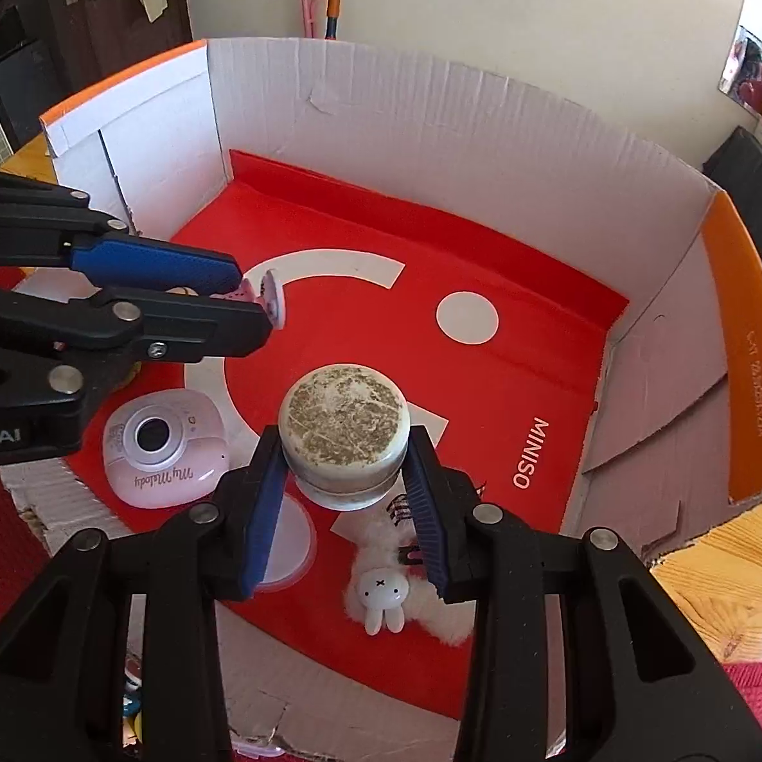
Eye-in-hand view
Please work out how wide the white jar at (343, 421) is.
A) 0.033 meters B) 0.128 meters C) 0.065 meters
A

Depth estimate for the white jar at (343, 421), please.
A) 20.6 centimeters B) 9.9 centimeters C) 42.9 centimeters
B

